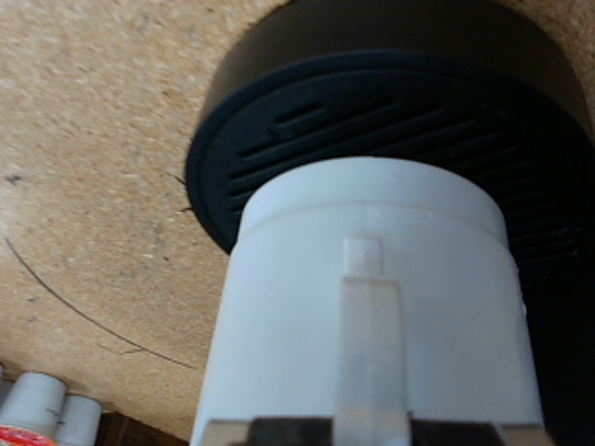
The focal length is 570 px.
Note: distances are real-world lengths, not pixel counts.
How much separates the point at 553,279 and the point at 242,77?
0.385ft

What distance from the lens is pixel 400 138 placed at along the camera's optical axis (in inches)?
5.71

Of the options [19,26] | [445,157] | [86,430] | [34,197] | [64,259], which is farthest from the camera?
[86,430]

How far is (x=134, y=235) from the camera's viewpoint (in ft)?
0.839

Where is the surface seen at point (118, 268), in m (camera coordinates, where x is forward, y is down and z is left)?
(0.283, 0.023, 0.094)

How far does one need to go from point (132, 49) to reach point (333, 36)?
71 mm

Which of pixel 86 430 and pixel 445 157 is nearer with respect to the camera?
pixel 445 157

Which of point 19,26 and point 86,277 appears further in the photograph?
point 86,277

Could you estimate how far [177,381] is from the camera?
0.409m

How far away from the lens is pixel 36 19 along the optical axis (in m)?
0.166

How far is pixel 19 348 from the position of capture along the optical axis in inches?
15.52

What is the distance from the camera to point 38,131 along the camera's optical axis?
0.206 meters

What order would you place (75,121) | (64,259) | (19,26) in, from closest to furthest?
(19,26), (75,121), (64,259)

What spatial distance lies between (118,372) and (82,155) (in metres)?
0.243

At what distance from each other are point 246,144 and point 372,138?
0.112 ft

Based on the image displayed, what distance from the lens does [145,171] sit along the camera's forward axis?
217 mm

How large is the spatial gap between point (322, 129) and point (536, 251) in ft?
0.262

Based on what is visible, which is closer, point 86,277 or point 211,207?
point 211,207

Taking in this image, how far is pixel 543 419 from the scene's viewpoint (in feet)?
0.528

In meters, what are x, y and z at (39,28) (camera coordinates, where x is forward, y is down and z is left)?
(0.169, -0.057, 0.079)

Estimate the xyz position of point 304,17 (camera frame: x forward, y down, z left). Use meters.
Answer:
(0.142, -0.051, 0.001)

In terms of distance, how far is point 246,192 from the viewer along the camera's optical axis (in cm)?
17.1

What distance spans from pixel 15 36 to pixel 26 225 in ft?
0.370
